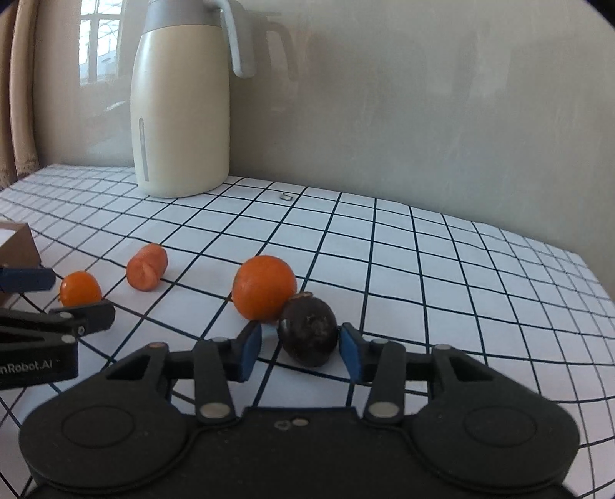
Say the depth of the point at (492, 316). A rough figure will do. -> approximately 0.20 m
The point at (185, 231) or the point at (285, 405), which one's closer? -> the point at (285, 405)
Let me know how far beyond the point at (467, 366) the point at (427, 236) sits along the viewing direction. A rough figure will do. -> approximately 0.23 m
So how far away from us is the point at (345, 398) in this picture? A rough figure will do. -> approximately 0.14 m
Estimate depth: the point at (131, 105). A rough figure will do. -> approximately 0.28 m
